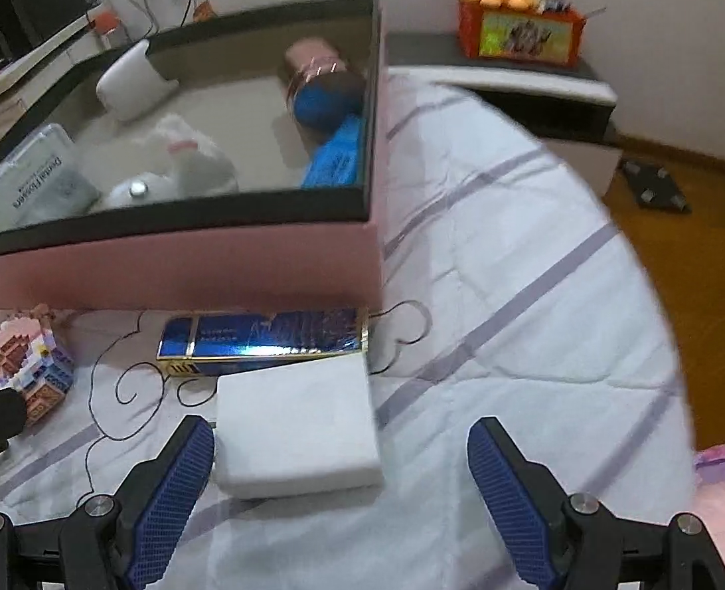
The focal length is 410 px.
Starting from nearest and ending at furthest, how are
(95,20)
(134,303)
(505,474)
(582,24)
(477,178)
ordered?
(505,474) → (134,303) → (477,178) → (582,24) → (95,20)

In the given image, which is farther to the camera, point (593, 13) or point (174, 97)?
point (593, 13)

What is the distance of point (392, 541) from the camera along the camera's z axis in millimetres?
107

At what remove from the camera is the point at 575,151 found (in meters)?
0.943

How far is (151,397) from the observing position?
0.141 metres

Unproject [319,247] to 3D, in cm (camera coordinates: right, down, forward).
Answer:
(-1.3, -1.5, 12.7)

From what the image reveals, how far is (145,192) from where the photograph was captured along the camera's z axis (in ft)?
0.461

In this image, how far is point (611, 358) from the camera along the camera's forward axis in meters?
0.133

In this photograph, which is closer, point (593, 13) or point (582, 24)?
point (582, 24)

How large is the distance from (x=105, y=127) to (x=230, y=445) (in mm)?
305

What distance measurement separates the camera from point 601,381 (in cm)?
12.9

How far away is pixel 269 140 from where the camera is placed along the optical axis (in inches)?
8.83

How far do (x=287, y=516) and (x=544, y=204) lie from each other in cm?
17.0

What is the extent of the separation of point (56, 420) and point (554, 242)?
234mm

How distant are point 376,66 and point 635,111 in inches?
60.59

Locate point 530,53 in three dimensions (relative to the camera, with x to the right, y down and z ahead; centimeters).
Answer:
(45.9, -65.2, 89.7)

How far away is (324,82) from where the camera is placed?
18.6 cm

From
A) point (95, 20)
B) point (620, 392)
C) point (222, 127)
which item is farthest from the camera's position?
point (95, 20)

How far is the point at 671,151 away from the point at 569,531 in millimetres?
1818

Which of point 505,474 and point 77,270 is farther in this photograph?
point 77,270

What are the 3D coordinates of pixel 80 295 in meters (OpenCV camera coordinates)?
(-0.131, -0.001, 0.159)

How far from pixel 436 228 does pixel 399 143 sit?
0.066 meters

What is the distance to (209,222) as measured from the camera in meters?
0.121
